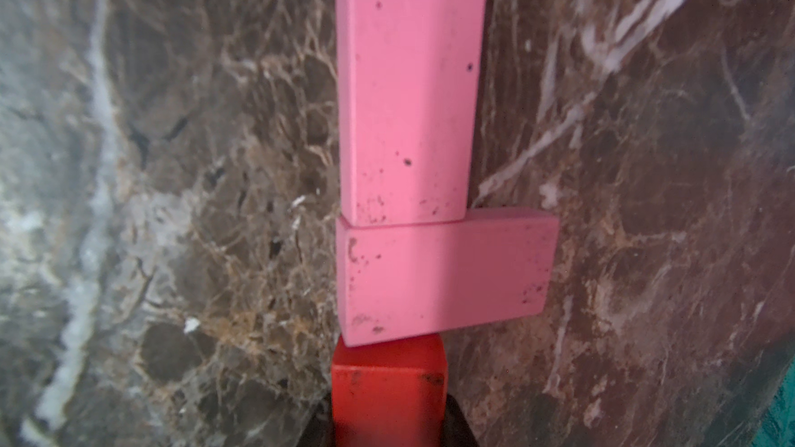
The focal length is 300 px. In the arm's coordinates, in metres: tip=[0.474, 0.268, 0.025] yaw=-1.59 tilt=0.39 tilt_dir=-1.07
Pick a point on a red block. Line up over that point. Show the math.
Red block: pixel (389, 379)
Going straight down, the gripper lands at: (384, 409)
Offset right in the image ≈ -0.004 m
Offset up in the image ≈ 0.023 m
Image right, in the arm's axes = (cos(yaw), sin(yaw)) = (cos(-1.59), sin(-1.59)) = (-0.019, -1.000)
Image up, in the arm's axes = (-sin(yaw), cos(yaw)) = (1.000, -0.019)
Move = offset right × image right + offset up × image up = -0.004 × (-0.019, -1.000) + 0.023 × (1.000, -0.019) = (0.023, 0.004) m
Goal = tip + move = (0.474, 0.268) + (0.023, 0.004) = (0.497, 0.272) m
Length of the move = √(0.023² + 0.004²) = 0.023 m
Already lined up (within 0.02 m)? 0.023 ≥ 0.02, so no
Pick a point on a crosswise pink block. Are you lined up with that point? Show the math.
Crosswise pink block: pixel (445, 277)
Going straight down, the gripper lands at: (384, 409)
Offset right in the image ≈ 0.013 m
Offset up in the image ≈ 0.043 m
Image right, in the arm's axes = (cos(yaw), sin(yaw)) = (cos(-1.59), sin(-1.59)) = (-0.019, -1.000)
Image up, in the arm's axes = (-sin(yaw), cos(yaw)) = (1.000, -0.019)
Move = offset right × image right + offset up × image up = 0.013 × (-0.019, -1.000) + 0.043 × (1.000, -0.019) = (0.043, -0.014) m
Goal = tip + move = (0.474, 0.268) + (0.043, -0.014) = (0.517, 0.254) m
Length of the move = √(0.043² + (-0.014)²) = 0.045 m
Lined up (within 0.02 m)? 0.045 ≥ 0.02, so no
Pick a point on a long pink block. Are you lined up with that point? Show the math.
Long pink block: pixel (413, 90)
Going straight down, the gripper lands at: (384, 409)
Offset right in the image ≈ 0.002 m
Offset up in the image ≈ 0.085 m
Image right, in the arm's axes = (cos(yaw), sin(yaw)) = (cos(-1.59), sin(-1.59)) = (-0.019, -1.000)
Image up, in the arm's axes = (-sin(yaw), cos(yaw)) = (1.000, -0.019)
Move = offset right × image right + offset up × image up = 0.002 × (-0.019, -1.000) + 0.085 × (1.000, -0.019) = (0.085, -0.004) m
Goal = tip + move = (0.474, 0.268) + (0.085, -0.004) = (0.559, 0.264) m
Length of the move = √(0.085² + (-0.004)²) = 0.085 m
Lined up (within 0.02 m)? 0.085 ≥ 0.02, so no
